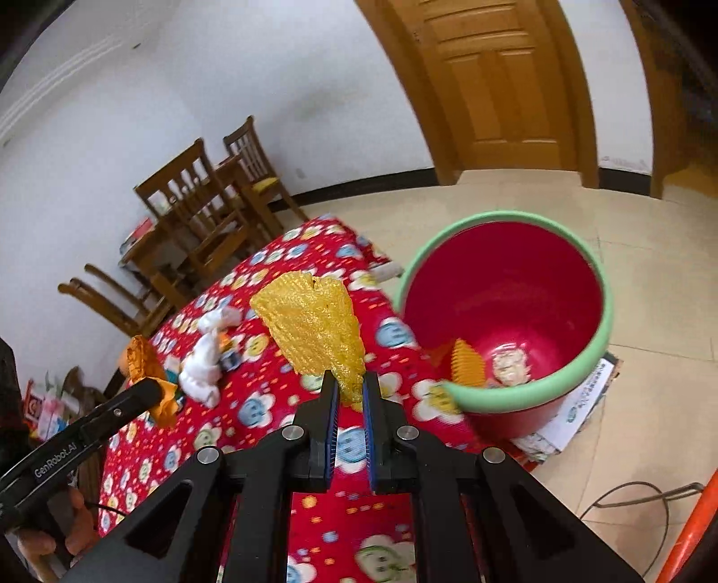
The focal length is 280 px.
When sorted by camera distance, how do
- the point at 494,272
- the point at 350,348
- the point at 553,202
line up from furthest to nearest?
the point at 553,202 → the point at 494,272 → the point at 350,348

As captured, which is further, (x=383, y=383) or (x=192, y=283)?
(x=192, y=283)

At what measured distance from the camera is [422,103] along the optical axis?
117.9 centimetres

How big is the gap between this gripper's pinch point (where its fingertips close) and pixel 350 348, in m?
0.017

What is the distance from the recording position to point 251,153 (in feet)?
5.251

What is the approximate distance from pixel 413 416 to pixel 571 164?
1748 mm

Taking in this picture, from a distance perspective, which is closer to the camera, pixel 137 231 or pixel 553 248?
pixel 553 248

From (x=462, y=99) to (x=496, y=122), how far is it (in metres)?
0.232

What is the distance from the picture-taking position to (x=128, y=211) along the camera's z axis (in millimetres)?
1723

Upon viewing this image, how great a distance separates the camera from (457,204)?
133.4 cm

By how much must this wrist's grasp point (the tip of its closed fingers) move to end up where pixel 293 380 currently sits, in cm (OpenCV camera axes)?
(-5.4, 2.9, 10.7)

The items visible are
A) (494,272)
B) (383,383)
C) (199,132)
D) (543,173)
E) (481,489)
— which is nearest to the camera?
(481,489)

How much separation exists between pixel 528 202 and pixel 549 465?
3.823 feet

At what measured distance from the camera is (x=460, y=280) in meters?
0.366

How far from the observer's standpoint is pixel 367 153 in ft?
5.346

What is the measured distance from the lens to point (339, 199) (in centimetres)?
204.9

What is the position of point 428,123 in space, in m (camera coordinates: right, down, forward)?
(0.417, -1.017, 1.249)

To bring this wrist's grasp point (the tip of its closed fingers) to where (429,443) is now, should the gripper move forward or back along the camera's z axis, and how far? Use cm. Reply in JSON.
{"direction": "back", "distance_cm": 5.8}

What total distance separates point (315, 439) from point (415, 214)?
1509mm

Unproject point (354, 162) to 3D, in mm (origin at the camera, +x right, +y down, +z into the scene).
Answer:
(10, -1003, 1746)

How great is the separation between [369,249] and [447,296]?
0.754 feet

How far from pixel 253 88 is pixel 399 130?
3.900 ft

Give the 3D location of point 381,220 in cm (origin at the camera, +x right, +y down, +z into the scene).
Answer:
(16.7, -50.1, 155.1)

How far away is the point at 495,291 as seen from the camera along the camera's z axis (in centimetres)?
37.7

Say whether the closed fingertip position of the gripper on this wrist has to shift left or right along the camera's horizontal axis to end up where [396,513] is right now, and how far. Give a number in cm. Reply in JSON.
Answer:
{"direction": "right", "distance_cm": 2.5}

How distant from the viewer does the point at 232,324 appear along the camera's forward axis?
34.4 centimetres

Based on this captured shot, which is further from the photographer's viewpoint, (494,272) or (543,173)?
(543,173)
